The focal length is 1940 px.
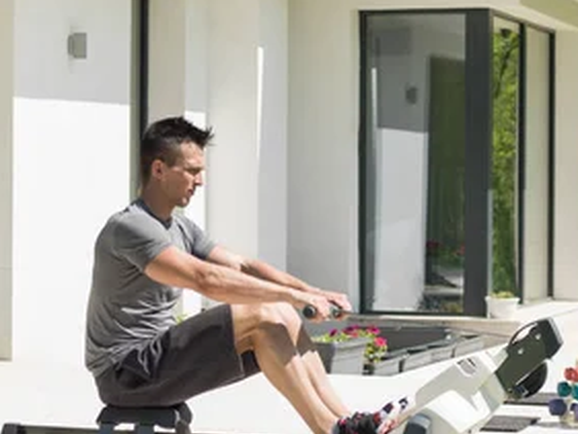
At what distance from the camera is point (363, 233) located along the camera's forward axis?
1844cm

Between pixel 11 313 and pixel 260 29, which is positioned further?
pixel 260 29

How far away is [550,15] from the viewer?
1920 centimetres

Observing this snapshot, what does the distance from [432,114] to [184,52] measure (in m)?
3.04

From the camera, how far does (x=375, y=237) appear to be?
60.8 ft

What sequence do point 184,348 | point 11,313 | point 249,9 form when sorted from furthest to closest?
point 249,9 → point 11,313 → point 184,348

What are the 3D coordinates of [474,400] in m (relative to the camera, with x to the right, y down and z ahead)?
(0.71, 0.71, 7.53)

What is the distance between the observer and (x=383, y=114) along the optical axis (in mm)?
18532

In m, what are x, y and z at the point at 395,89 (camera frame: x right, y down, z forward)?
(1.02, -1.21, 18.49)

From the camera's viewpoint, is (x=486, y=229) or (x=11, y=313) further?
(x=486, y=229)

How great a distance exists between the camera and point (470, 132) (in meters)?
18.2

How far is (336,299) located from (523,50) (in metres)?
12.6

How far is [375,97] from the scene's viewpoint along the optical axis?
60.9 ft

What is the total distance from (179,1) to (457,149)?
3.38 m

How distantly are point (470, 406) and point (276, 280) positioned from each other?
40.4 inches

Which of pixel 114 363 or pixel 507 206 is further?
pixel 507 206

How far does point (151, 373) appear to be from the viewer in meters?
7.82

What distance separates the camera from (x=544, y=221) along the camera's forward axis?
21148 millimetres

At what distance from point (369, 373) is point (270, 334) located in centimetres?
666

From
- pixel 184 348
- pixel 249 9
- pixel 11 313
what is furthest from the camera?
pixel 249 9

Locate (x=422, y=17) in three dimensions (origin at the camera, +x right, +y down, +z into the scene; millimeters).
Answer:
(1259, -1881, 18333)

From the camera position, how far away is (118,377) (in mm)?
7892

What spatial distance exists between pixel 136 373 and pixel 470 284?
10.6 m
